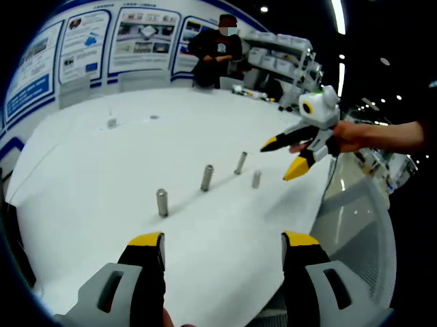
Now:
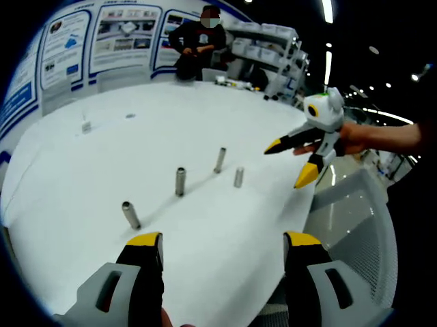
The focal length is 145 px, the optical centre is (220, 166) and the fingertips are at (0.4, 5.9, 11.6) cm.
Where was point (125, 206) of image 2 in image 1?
[161, 192]
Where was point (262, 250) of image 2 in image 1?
[272, 250]
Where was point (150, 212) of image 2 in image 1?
[177, 203]
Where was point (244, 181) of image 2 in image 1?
[261, 183]
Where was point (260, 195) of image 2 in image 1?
[275, 197]
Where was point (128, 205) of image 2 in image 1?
[163, 192]
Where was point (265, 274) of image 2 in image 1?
[269, 274]
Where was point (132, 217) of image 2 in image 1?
[163, 204]
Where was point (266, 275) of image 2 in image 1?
[269, 276]
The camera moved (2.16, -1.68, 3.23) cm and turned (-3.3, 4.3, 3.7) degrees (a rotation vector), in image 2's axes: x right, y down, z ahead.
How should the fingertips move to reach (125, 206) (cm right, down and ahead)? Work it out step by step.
Match in image 1: (161, 192)
Lens distortion: too large to triangulate
Depth ≈ 14.0 cm
Right of the camera ≈ -11.2 cm
Down from the camera ≈ 4.7 cm
Offset = (right, down, depth) - fingertips = (-11.2, 4.7, 14.0) - (0.4, 5.9, 11.6) = (-11.6, -1.2, 2.4) cm
Is that point where the fingertips would close? no
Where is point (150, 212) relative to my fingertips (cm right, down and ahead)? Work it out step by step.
Match in image 1: (177, 203)
Lens distortion: too large to triangulate
Depth ≈ 20.1 cm
Right of the camera ≈ -11.0 cm
Down from the camera ≈ 7.3 cm
Offset = (right, down, depth) - fingertips = (-11.0, 7.3, 20.1) - (0.4, 5.9, 11.6) = (-11.4, 1.4, 8.5) cm
Is that point where the fingertips would close? no
